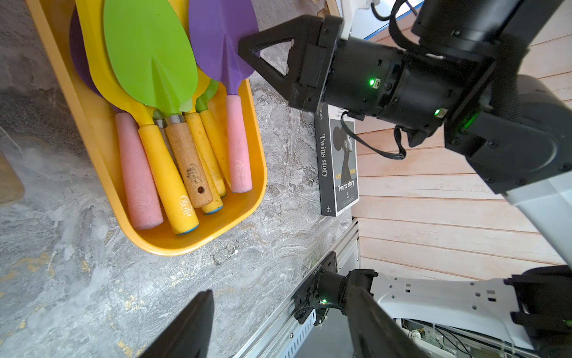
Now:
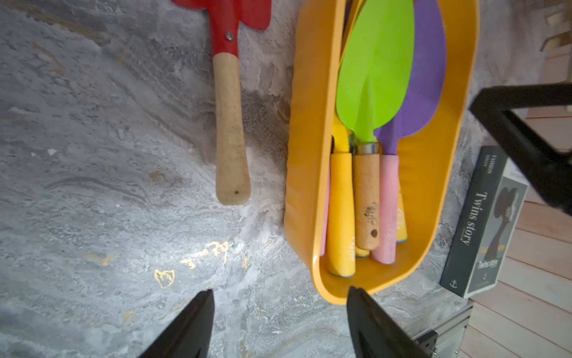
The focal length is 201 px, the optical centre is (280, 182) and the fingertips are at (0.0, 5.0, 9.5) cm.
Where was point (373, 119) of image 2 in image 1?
[176, 94]
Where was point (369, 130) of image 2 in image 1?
[170, 103]
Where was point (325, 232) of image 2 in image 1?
[158, 202]
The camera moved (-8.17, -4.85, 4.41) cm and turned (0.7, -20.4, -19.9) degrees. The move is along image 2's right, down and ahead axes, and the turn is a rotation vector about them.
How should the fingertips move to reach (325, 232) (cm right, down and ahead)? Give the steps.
Same point in image 1: (158, 202)
Lens distortion: small
Corrected for the turn = (158, 202) rotated by (-0.7, 20.4, 19.9) degrees = (240, 176)
Disparity in x = 240 - 325 = -85 px
Pixels from centre = 240 - 280 = -40 px
Depth = (focal length * move right - pixels from centre * move ahead) / disparity = (201 * (-8.17) - (-40) * 4.41) / (-85) = (-1642.17 - (-176.4)) / (-85) = -1465.77 / (-85) = 17.2 cm
Right of the camera: about 3.9 cm
Down from the camera: about 4.0 cm
From the fingertips = (right, down, depth) - fingertips = (3.9, 4.0, 17.2) - (0.0, 5.0, 9.5) = (3.9, -1.0, 7.7) cm
Between the fingers? no
